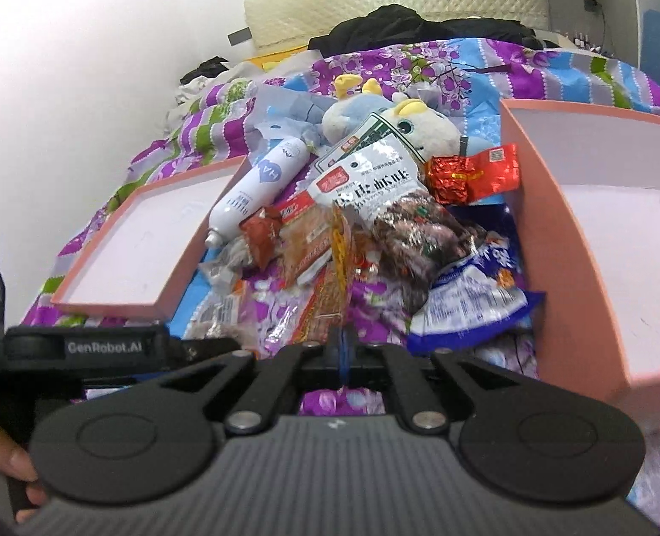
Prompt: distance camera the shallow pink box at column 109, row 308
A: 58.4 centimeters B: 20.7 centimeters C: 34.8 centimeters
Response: C

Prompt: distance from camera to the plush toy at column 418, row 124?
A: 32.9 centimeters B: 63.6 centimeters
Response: A

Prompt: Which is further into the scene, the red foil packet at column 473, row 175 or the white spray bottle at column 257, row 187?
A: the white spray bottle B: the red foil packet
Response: A

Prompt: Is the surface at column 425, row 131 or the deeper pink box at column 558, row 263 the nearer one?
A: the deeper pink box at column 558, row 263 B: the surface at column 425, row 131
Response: A

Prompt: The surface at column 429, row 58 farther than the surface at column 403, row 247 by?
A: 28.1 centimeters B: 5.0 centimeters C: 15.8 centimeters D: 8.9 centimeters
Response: A

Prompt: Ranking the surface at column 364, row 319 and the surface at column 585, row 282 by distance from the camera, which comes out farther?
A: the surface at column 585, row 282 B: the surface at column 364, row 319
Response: B

